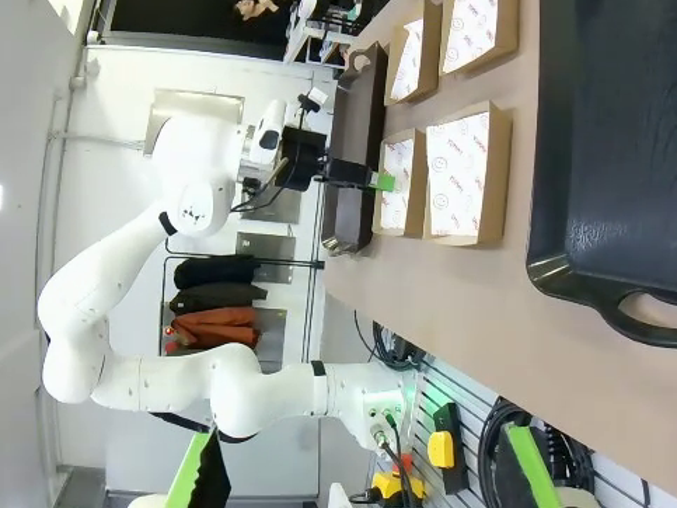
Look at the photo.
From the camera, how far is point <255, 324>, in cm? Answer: Depth: 435.3 centimetres.
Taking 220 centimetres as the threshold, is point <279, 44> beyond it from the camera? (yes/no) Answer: yes
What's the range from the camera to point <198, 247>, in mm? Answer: I'd say 4224 millimetres.
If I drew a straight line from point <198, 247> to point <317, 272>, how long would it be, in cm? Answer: I get 107.3 centimetres.
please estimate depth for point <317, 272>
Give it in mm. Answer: 4517 millimetres or so.
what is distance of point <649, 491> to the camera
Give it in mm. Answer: It's 332 millimetres away.
